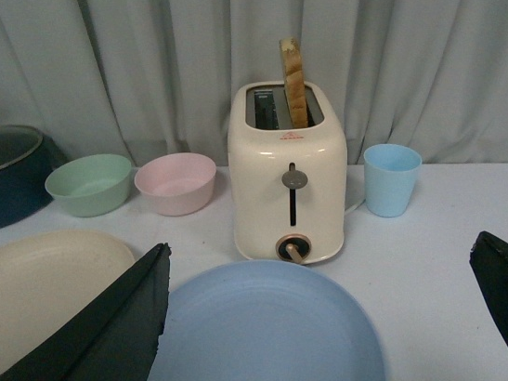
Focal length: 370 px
Query: To pass between the blue cup at (390, 199) and the bread slice at (289, 45) without going around either, which side of the bread slice at (289, 45) should the fingers skim past, left or right?
Result: right
Query: In a 180-degree rotated copy of this photo, is the gripper to the left of the blue cup at (390, 199)?
Result: no
